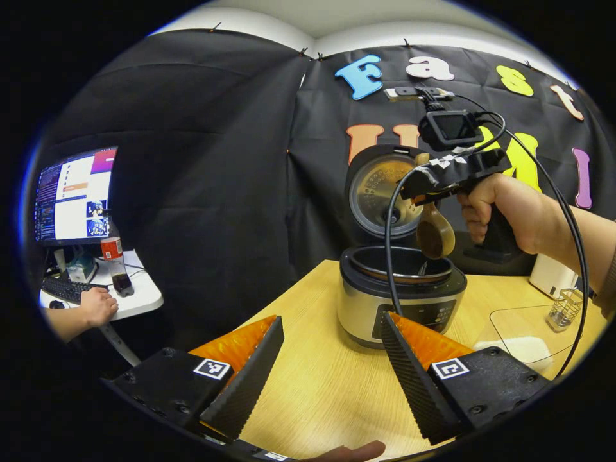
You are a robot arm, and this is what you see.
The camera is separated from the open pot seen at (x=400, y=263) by 40.7cm.
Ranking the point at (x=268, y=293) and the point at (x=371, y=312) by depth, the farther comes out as the point at (x=268, y=293).
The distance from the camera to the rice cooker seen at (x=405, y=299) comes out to 22.8cm.
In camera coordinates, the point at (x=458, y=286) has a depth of 22.3cm.
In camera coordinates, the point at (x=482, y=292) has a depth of 40.9cm.
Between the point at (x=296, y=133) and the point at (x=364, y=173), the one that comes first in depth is the point at (x=364, y=173).
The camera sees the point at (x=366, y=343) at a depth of 27.2cm.
